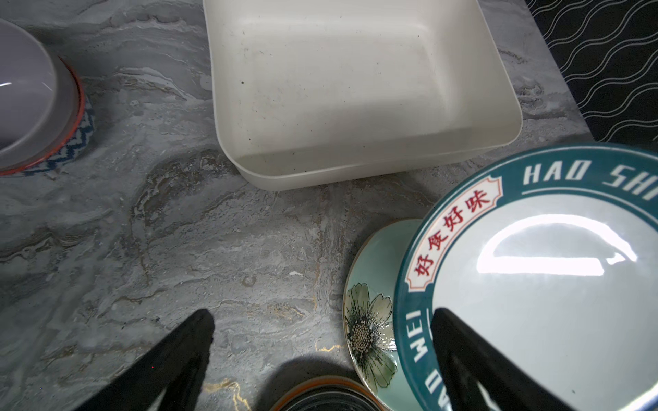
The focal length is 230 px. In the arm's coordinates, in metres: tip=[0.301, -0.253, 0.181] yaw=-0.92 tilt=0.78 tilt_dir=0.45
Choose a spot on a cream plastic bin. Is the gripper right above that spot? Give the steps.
Cream plastic bin: pixel (355, 89)
Going straight down, the gripper lands at: (291, 290)
Gap right in the picture ≈ 0.082 m
Gap up in the picture ≈ 0.257 m
Picture right, in the arm's axes = (cos(yaw), sin(yaw)) = (cos(-0.92), sin(-0.92)) = (0.606, -0.796)
Picture up, in the arm's axes = (-sin(yaw), cos(yaw)) = (0.796, 0.606)
Move = gap right × picture right + gap up × picture up = 0.082 × (0.606, -0.796) + 0.257 × (0.796, 0.606) = (0.254, 0.090) m
New position = tip + move = (0.301, -0.253) + (0.254, 0.090) = (0.555, -0.163) m
Length of the move = √(0.254² + 0.090²) = 0.269 m
Lined up (within 0.02 m)? 0.269 ≥ 0.02, so no
